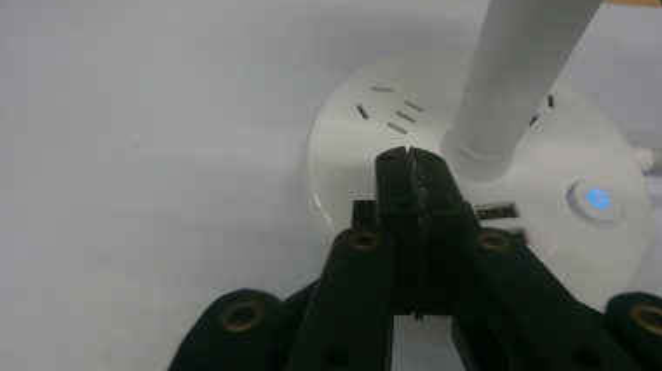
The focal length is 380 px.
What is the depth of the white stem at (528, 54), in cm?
9.3
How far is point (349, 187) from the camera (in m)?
0.12
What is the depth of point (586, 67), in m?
0.21
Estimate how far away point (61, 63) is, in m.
0.19
